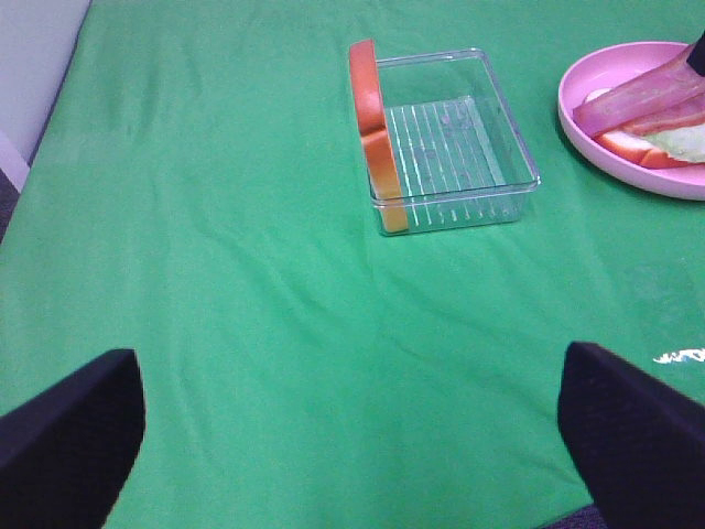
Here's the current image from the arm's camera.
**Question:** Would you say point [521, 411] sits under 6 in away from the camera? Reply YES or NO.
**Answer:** NO

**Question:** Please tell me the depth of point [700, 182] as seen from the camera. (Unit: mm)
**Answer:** Roughly 434 mm

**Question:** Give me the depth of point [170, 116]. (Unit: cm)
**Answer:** Roughly 58.2 cm

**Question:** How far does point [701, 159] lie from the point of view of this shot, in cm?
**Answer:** Roughly 46.1 cm

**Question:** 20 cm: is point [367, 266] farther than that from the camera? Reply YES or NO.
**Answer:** YES

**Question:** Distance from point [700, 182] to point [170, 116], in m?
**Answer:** Roughly 0.499 m

